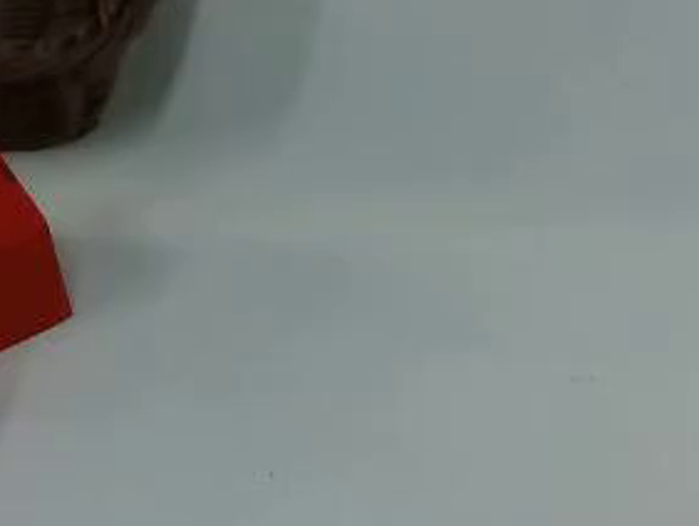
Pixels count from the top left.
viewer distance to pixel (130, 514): 0.466 m
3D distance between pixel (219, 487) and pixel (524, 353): 0.112 m
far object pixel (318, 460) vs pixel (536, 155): pixel (536, 155)
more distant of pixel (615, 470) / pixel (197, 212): pixel (197, 212)
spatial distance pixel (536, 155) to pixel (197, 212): 0.129 m
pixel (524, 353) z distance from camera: 0.503 m
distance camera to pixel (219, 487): 0.471 m
